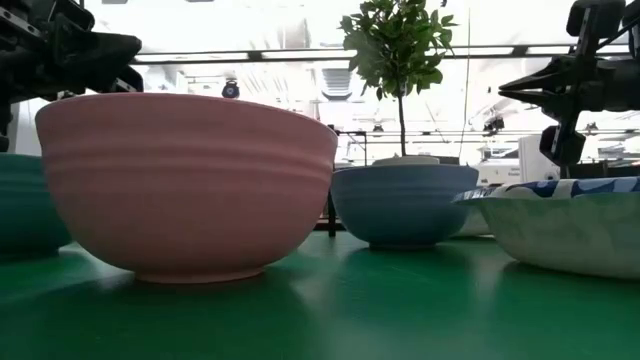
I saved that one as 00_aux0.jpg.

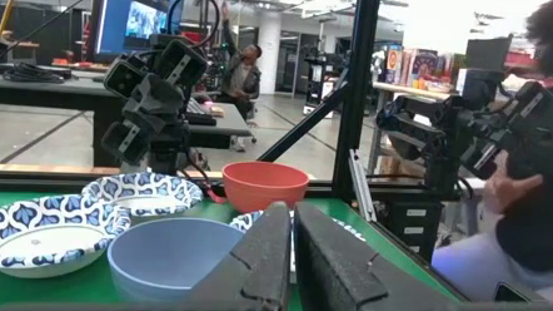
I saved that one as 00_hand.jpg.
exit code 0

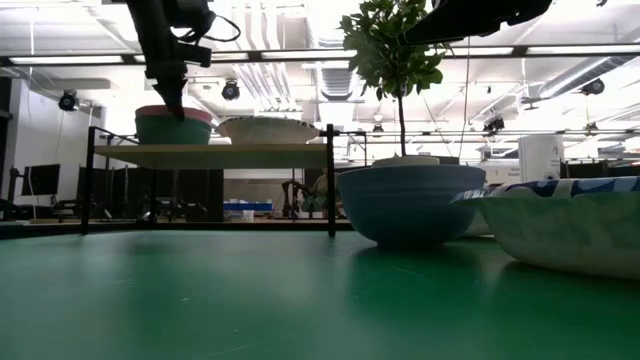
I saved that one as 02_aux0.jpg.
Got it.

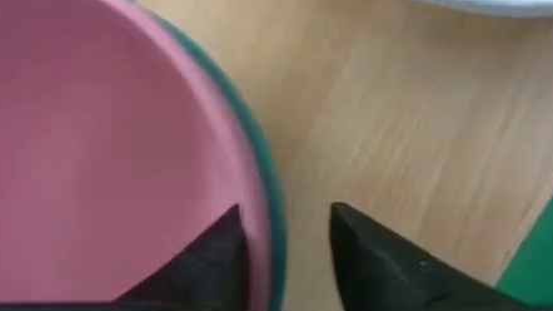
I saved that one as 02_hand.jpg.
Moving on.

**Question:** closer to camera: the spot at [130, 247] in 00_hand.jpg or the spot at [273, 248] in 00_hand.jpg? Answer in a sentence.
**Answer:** Comparing how far the spot at [130, 247] in 00_hand.jpg and the spot at [273, 248] in 00_hand.jpg are from the camera, the nearer is the spot at [273, 248] in 00_hand.jpg.

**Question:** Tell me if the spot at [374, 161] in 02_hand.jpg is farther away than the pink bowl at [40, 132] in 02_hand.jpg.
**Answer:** yes

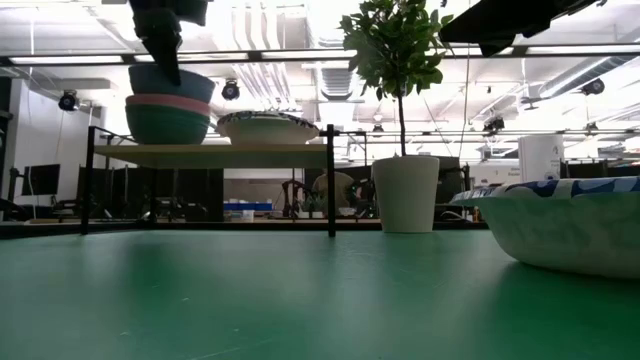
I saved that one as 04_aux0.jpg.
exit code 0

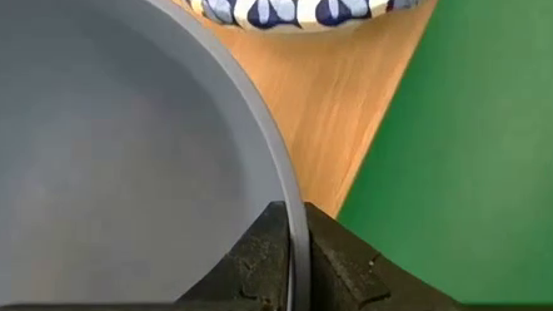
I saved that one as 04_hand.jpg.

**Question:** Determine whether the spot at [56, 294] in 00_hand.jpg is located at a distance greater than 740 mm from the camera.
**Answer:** no

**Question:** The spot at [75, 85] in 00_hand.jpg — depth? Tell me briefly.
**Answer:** The depth of the spot at [75, 85] in 00_hand.jpg is 1112 mm.

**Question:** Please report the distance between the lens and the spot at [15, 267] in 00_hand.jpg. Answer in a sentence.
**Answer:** The scene depth at the spot at [15, 267] in 00_hand.jpg is 394 mm.

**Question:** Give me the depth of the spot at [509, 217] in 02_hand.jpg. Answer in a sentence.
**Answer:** From where the picture was taken, the spot at [509, 217] in 02_hand.jpg is about 153 mm away.

